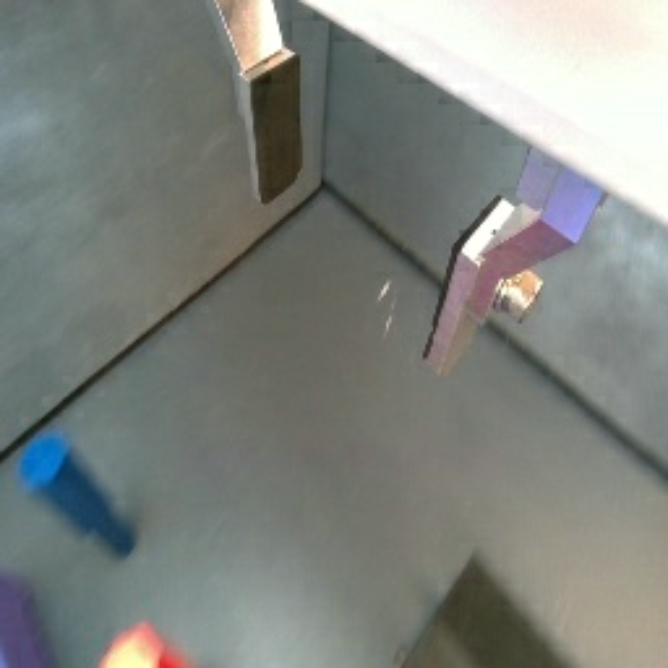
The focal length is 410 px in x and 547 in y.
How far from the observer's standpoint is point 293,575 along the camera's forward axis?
0.867 ft

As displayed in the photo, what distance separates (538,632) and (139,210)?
35.8 cm

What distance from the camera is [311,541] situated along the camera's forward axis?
27.4cm

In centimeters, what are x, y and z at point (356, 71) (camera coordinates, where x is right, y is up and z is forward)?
(3.0, 19.8, 40.4)

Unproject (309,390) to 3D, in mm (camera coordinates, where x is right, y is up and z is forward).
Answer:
(-14, -32, 329)

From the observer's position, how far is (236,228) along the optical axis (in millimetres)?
387

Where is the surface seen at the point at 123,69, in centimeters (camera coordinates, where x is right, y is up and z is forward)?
(-16.5, 16.4, 33.1)

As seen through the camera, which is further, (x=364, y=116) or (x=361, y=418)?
(x=364, y=116)

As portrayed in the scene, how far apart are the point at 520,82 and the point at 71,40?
36.4 cm

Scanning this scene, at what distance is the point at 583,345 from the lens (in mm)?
316

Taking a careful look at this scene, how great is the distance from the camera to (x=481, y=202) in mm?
349

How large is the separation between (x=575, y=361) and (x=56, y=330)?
406mm

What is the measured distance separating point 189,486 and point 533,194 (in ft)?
0.88

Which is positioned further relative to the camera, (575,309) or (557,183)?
(575,309)

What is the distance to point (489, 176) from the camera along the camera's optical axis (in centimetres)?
34.0

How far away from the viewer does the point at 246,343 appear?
351 mm

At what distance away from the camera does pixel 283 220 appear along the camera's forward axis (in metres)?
0.42

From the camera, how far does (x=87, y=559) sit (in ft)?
0.89

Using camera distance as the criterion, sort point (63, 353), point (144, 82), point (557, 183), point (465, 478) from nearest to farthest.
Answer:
point (557, 183)
point (465, 478)
point (63, 353)
point (144, 82)

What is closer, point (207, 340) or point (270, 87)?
point (270, 87)

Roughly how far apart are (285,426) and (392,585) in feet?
0.37

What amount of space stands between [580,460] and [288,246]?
28.4 centimetres

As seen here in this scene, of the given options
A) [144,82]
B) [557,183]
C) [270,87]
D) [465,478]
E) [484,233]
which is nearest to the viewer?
[557,183]
